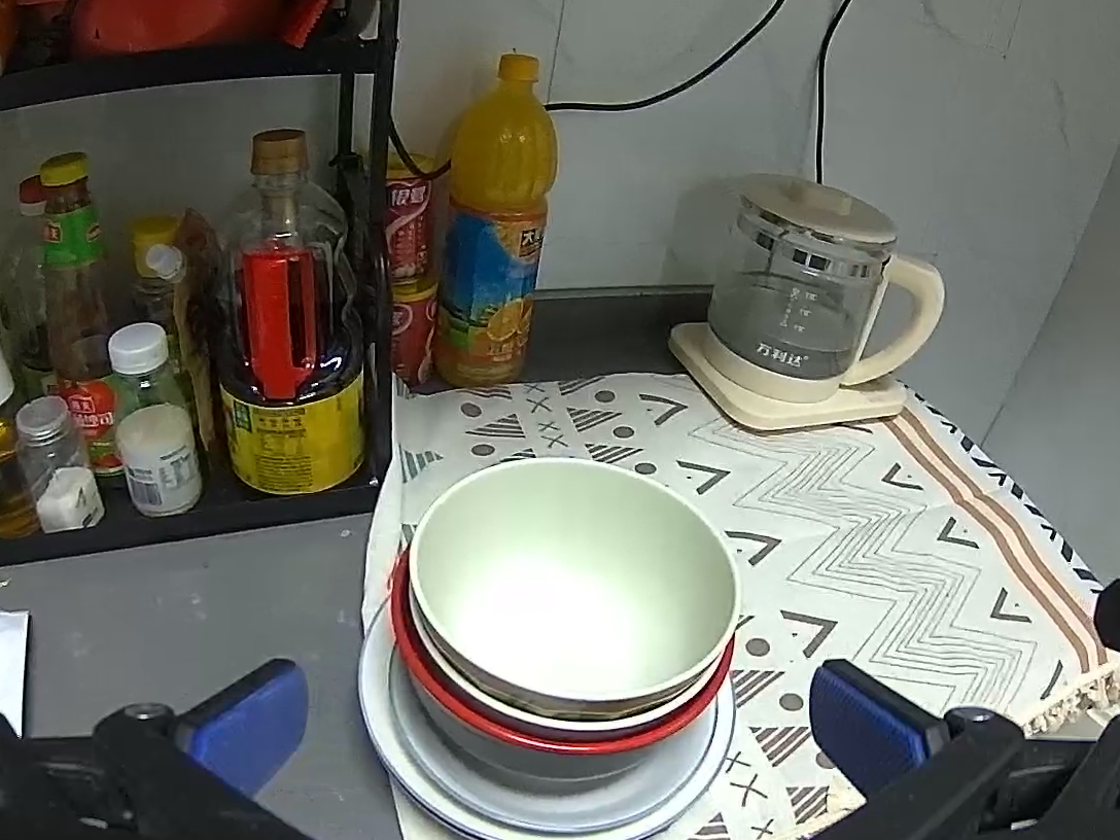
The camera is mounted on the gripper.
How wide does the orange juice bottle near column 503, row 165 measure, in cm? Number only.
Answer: 7.2
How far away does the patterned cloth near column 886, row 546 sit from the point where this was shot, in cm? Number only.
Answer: 56.8
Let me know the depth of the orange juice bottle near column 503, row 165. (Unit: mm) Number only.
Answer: 521
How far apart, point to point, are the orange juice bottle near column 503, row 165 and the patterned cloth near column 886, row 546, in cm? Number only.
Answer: 41.2
